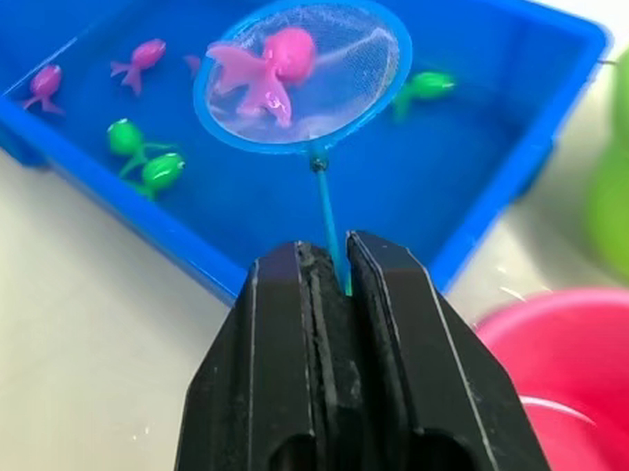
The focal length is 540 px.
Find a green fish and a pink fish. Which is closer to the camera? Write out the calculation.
Green fish: at (430, 84), depth: about 29.5 cm
Pink fish: at (144, 57), depth: about 34.6 cm
Comparison: 29.5 < 34.6
Closer to the camera: green fish
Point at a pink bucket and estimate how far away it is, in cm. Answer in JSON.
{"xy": [626, 470], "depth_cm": 20.1}
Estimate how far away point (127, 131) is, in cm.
30.9
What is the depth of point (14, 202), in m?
0.322
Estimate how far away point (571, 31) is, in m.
0.237
